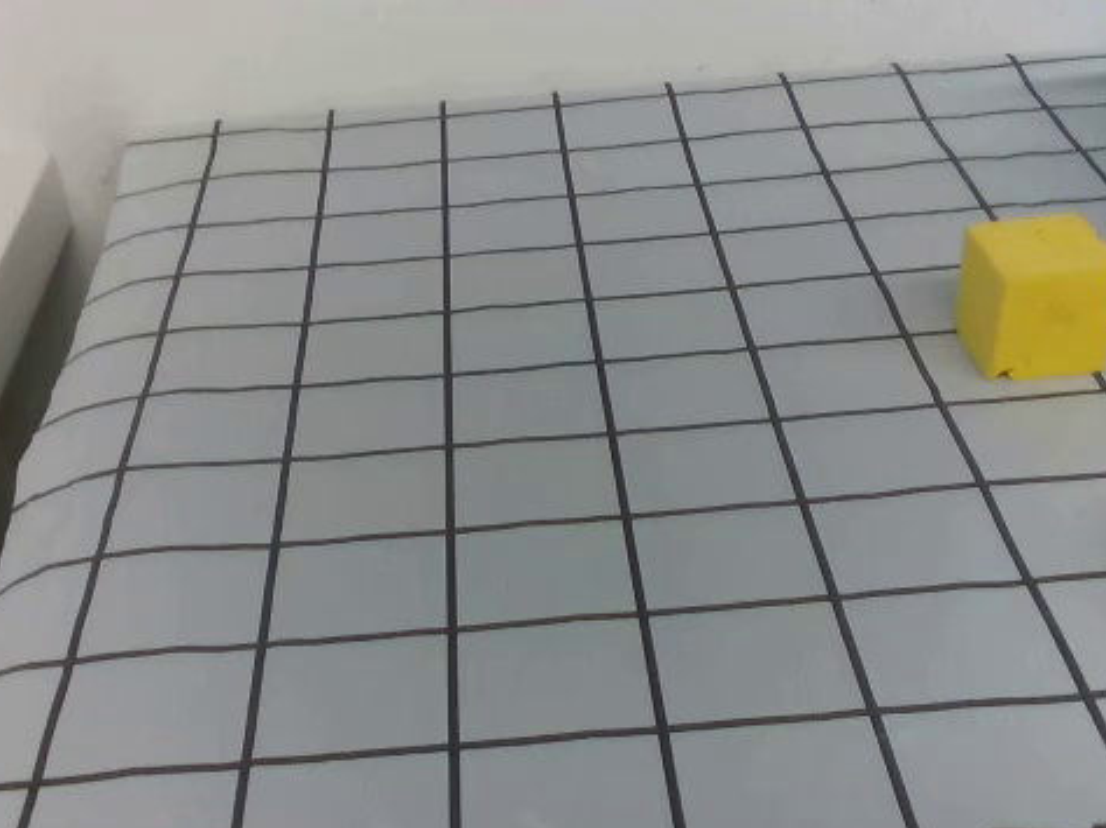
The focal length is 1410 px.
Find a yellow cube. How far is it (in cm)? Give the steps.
Location: (1039, 295)
Edge pixels: (1040, 215), (1040, 376)
Apparent size = 376 - 215 = 161 px
Physical size ≈ 5.2 cm
Depth = focal length × physical size / apparent size = 1410 × 5.2 / 161 = 45.5 cm
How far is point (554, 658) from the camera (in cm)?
37.8
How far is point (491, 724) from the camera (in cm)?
36.1
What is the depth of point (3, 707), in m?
0.379
